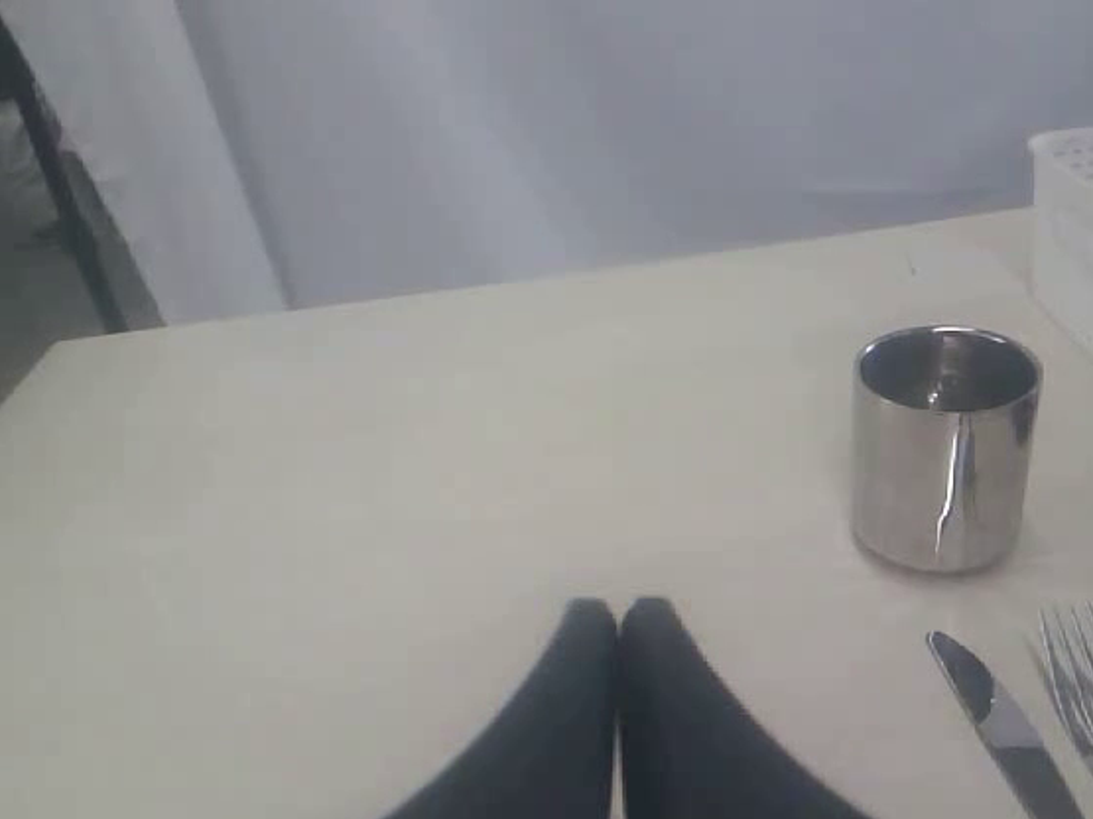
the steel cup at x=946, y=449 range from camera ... 13 in
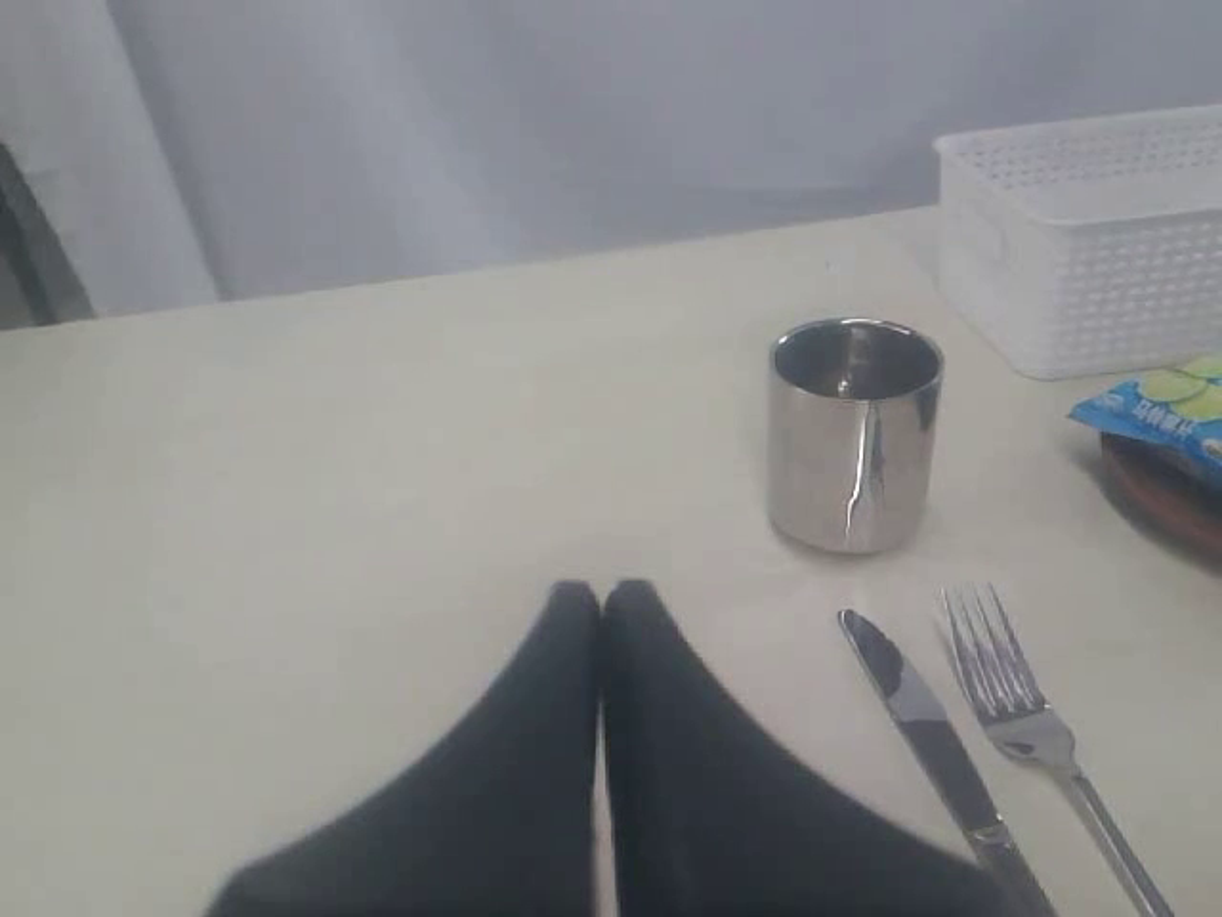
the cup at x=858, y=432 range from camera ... 13 in
